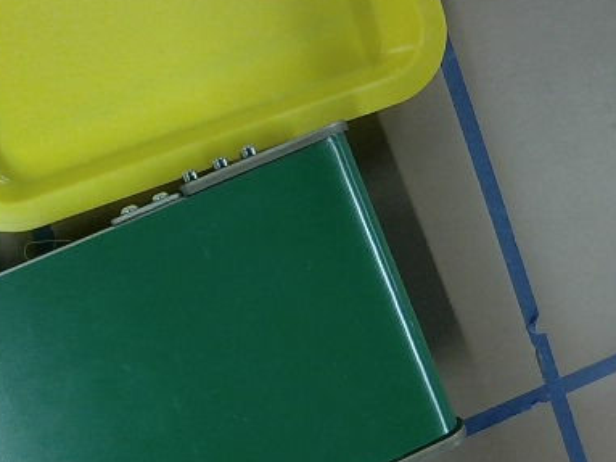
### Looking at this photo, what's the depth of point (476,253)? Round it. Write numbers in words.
forty-three centimetres

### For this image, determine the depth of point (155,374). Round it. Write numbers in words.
thirty-three centimetres

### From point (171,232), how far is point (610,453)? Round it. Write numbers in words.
thirty centimetres

